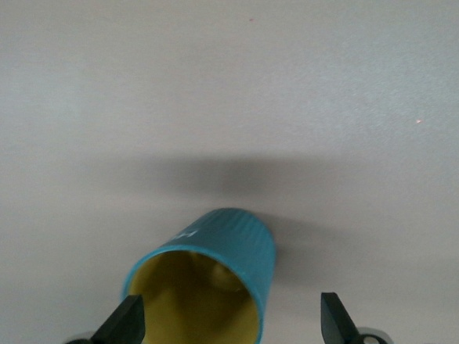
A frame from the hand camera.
The lateral move that lines the hand up with the ribbed dark teal mug is 3.0 centimetres to the left.
Measured along the approach axis, the fingertips are short of the ribbed dark teal mug by 8.7 centimetres.
